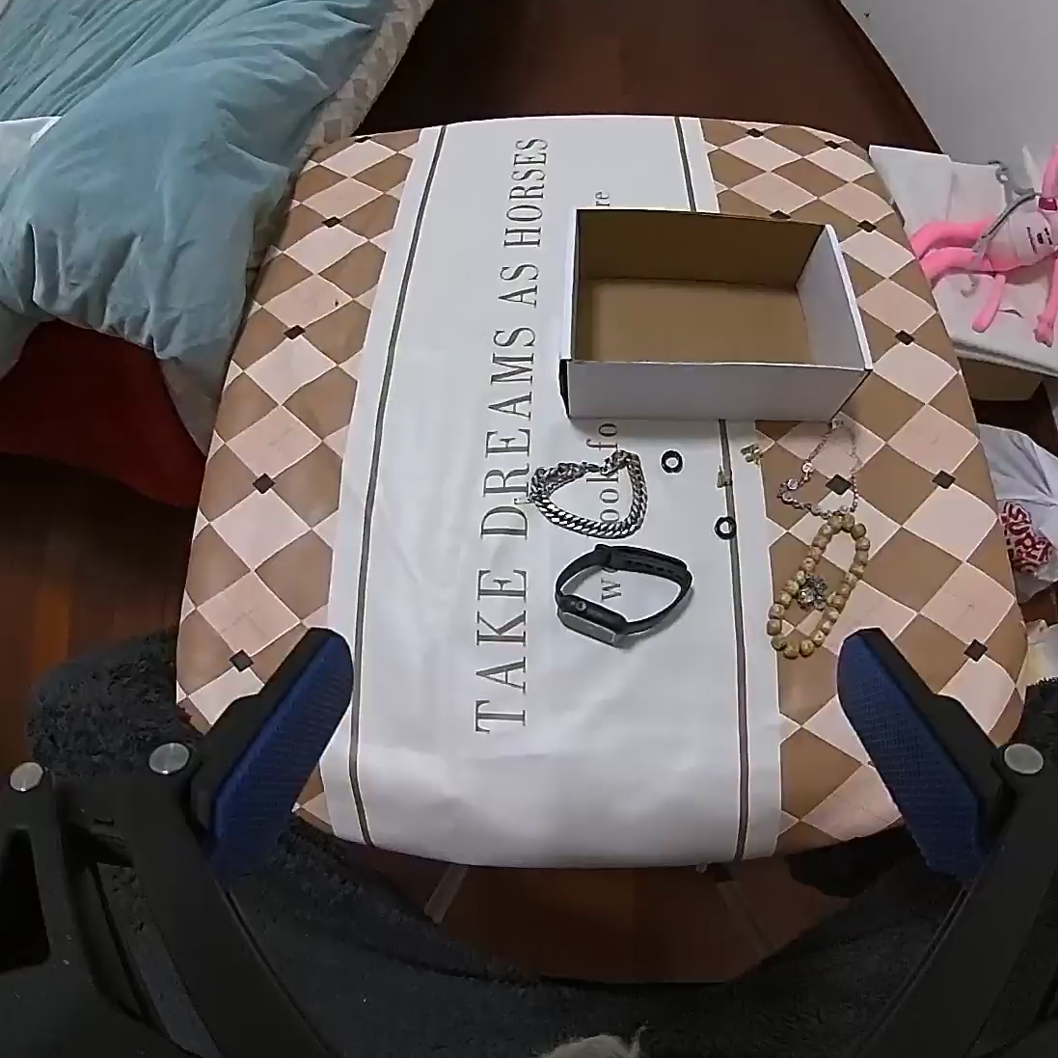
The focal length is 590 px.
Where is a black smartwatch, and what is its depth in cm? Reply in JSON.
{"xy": [583, 615], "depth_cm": 29.9}
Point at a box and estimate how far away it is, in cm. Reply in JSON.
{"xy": [695, 315], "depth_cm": 40.6}
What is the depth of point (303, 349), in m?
0.394
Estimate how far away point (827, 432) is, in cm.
37.3
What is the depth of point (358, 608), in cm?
32.6
